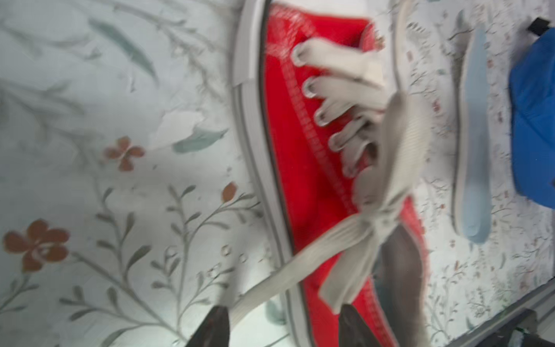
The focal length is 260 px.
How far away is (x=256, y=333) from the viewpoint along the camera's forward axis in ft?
0.484

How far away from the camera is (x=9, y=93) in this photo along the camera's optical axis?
100mm

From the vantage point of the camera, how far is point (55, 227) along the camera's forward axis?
0.107 m

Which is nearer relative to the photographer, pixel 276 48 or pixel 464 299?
pixel 276 48

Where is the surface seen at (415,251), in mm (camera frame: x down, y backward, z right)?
(37, -129, 70)

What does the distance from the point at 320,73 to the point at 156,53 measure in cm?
7.9

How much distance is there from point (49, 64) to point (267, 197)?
106mm

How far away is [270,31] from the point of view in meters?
0.126

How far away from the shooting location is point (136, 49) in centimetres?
12.1

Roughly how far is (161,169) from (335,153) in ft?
0.283

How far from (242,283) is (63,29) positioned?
13.4 centimetres

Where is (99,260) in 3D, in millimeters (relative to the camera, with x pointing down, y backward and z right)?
(34, -113, -75)

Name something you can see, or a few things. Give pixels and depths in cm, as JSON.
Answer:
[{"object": "insole", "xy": [474, 133], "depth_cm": 29.3}]

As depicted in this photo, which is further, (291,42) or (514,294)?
(514,294)

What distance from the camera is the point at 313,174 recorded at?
136 mm

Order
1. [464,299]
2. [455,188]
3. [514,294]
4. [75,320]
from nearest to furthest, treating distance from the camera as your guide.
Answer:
[75,320], [455,188], [464,299], [514,294]

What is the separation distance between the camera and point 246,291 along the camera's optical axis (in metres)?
0.133

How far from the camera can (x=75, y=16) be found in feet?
0.362
